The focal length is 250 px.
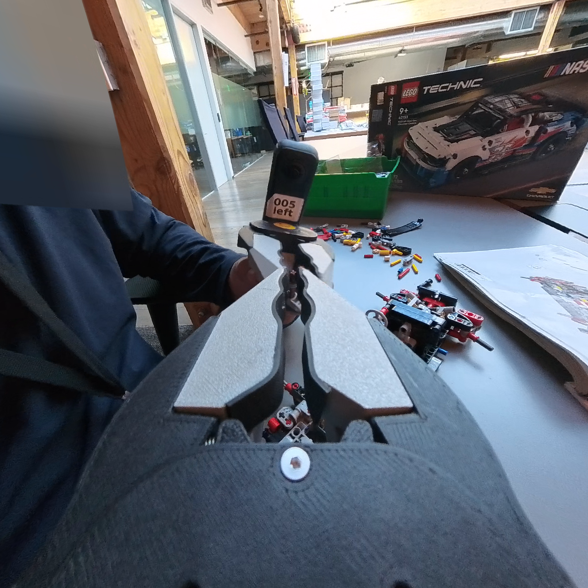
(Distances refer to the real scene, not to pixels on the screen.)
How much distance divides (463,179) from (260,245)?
0.678 meters

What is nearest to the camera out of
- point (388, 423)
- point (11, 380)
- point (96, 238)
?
point (388, 423)

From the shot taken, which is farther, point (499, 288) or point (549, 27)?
point (549, 27)

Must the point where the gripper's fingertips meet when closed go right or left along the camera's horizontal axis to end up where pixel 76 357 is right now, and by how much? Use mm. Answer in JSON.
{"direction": "left", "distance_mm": 185}

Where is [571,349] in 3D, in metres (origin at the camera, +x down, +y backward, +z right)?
(0.047, -0.205, 0.231)

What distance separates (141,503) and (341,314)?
0.076 meters

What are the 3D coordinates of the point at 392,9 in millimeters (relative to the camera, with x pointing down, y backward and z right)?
(-5698, -4938, 1971)

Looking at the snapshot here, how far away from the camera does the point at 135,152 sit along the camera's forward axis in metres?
0.848

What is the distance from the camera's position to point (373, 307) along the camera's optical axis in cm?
32.6

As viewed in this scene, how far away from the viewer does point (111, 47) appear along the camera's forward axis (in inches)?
27.39

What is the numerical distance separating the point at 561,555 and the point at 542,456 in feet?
0.184

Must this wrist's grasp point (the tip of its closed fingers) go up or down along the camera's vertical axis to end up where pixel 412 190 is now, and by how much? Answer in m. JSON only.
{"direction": "up", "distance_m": 0.286}

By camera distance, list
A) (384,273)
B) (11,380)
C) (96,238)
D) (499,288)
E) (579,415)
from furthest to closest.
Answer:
(384,273) > (499,288) > (96,238) > (579,415) > (11,380)

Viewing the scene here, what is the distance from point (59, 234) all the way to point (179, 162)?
2.758 ft

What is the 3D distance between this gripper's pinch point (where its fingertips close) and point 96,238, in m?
0.244

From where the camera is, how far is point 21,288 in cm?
18.2

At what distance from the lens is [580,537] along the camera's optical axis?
0.142 metres

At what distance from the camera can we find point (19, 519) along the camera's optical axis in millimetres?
167

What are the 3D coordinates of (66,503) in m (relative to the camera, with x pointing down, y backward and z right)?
(0.160, -0.189, -0.174)

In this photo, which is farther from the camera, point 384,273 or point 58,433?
point 384,273

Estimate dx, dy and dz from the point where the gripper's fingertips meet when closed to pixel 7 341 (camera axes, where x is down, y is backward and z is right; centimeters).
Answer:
(4.8, -2.4, -20.5)

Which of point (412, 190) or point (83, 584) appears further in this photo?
point (412, 190)

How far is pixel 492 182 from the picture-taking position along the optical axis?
602 millimetres

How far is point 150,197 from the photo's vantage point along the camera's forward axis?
90.6cm

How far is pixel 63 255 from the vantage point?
0.228 meters

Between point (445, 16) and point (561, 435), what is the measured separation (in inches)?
309.50

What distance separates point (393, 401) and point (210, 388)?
5.0cm
